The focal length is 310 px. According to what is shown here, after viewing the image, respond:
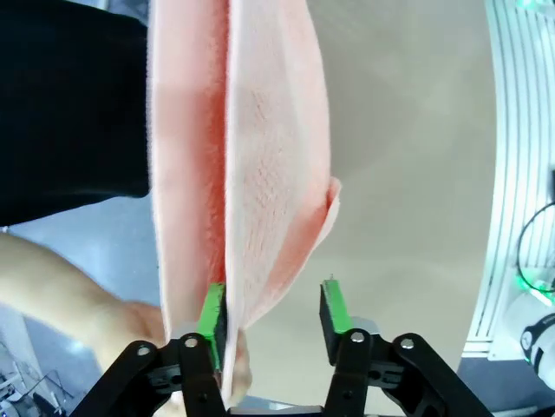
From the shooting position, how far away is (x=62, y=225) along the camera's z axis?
6.261 ft

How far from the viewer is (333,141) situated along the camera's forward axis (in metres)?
0.485

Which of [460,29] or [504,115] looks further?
[504,115]

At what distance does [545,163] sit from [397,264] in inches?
17.09

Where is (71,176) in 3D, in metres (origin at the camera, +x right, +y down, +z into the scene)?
(-0.318, -0.057, 0.414)

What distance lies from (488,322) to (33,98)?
3.148 ft

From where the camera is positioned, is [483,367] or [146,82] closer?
[146,82]

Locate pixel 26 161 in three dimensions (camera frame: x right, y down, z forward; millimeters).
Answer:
(-341, -71, 328)

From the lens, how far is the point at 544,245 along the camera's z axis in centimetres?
52.4

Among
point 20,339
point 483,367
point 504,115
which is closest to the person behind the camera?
point 504,115

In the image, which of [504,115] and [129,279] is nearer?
[504,115]

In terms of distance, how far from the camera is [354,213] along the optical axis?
0.497 m

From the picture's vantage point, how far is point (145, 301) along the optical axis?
1.779m

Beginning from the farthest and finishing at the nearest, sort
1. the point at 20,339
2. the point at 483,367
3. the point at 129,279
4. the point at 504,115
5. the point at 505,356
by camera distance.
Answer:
the point at 20,339
the point at 129,279
the point at 483,367
the point at 505,356
the point at 504,115

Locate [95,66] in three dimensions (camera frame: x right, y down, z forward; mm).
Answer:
(-286, -232, 401)

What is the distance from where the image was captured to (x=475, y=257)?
1.479ft

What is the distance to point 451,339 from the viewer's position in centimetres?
48.1

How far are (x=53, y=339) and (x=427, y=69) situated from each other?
3.136 metres

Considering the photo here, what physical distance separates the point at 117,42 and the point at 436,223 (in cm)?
61.6

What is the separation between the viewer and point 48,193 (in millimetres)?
384

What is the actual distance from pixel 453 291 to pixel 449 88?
0.337m

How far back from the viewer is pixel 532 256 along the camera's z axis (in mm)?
534

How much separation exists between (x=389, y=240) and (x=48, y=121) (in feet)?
1.803
